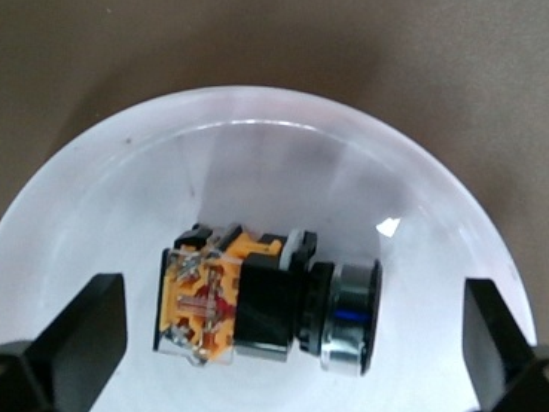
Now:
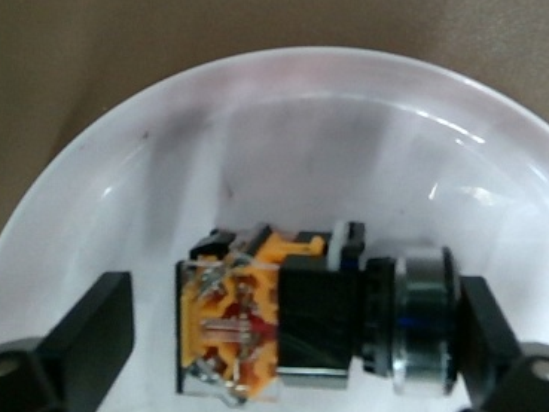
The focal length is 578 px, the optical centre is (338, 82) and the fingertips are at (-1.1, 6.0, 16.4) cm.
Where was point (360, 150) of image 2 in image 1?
[319, 174]
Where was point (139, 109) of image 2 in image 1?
[124, 121]
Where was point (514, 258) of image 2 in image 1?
[426, 274]
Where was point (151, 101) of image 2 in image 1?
[135, 116]
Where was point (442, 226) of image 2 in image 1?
[375, 243]
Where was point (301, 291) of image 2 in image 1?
[258, 282]
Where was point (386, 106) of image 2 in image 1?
[341, 142]
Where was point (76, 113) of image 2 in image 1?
[73, 117]
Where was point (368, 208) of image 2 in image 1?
[319, 221]
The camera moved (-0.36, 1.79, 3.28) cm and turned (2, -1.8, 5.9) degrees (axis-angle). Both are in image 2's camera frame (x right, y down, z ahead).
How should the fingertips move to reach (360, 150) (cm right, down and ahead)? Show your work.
Match in image 1: (319, 174)
Lens distortion: small
With the camera's turn undone = (319, 174) rotated by (-2, 1.8, -5.9) degrees = (348, 195)
Disparity in y = 195 - 150 = 45 px
Pixels from centre = 195 - 82 = 113 px
Depth = (focal length * move down - pixels from centre * move ahead) / disparity = (578 * 1.79 - 113 * 3.28) / 45 = (1034.62 - 370.64) / 45 = 663.98 / 45 = 14.8 cm
Right of the camera = (x - centre x) * depth / focal length = (360 - 338) * 14.8 / 578 = 0.6 cm
Down from the camera = (y - centre y) * depth / focal length = (150 - 82) * 14.8 / 578 = 1.7 cm
From the fingertips = (right, down, depth) - fingertips = (0.6, 1.7, 14.8) - (-1.1, 6.0, 16.4) = (1.7, -4.3, -1.6) cm
Between the fingers? no
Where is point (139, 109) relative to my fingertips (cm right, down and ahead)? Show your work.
Match in image 1: (124, 121)
Lens distortion: small
With the camera's turn undone = (124, 121) rotated by (-2, 1.8, -5.9) degrees = (150, 161)
Disparity in y = 161 - 109 = 52 px
Pixels from centre = 161 - 82 = 79 px
Depth = (focal length * move down - pixels from centre * move ahead) / disparity = (578 * 1.79 - 79 * 3.28) / 52 = (1034.62 - 259.12) / 52 = 775.5 / 52 = 14.9 cm
Right of the camera = (x - centre x) * depth / focal length = (139 - 338) * 14.9 / 578 = -5.1 cm
Down from the camera = (y - centre y) * depth / focal length = (109 - 82) * 14.9 / 578 = 0.7 cm
From the fingertips = (right, down, depth) - fingertips = (-5.1, 0.7, 14.9) - (-1.1, 6.0, 16.4) = (-4.0, -5.3, -1.5) cm
Between the fingers? no
